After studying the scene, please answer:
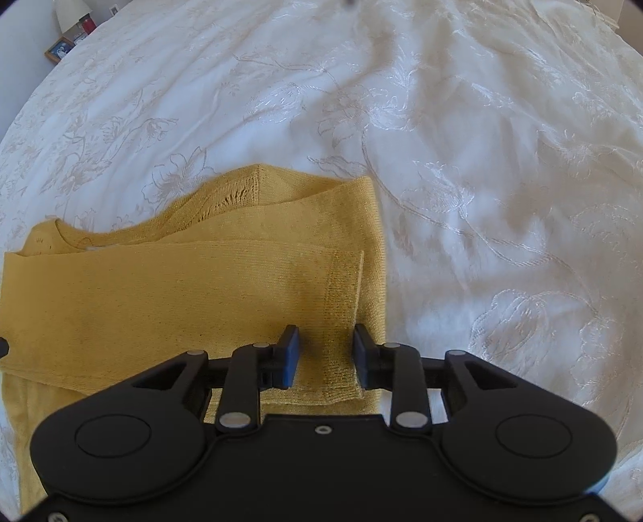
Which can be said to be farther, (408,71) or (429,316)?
(408,71)

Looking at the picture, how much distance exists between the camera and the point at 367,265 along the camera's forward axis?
159 millimetres

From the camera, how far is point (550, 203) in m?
0.150

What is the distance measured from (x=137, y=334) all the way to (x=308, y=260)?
0.123 metres

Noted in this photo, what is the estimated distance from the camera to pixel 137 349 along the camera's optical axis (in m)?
0.160

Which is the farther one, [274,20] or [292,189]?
[274,20]

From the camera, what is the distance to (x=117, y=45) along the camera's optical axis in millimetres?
422

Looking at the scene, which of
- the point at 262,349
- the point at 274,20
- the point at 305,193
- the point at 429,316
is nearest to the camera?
the point at 262,349

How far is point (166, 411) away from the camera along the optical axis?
54 millimetres

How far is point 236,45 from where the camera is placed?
285 mm

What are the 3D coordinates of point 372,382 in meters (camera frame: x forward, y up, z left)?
(0.095, -0.041, -0.016)

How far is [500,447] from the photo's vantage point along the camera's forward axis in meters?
0.042

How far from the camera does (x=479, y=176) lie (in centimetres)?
17.4

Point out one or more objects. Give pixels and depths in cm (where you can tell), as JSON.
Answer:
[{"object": "ribbed cuff", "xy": [344, 321], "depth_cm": 14.8}, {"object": "collar", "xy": [60, 229]}]

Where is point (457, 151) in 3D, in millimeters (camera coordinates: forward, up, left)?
(184, 77, -93)

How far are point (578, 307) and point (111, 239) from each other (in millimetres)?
332

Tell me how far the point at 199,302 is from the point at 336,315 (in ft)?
0.266

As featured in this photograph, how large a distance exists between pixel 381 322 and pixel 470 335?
0.049 meters
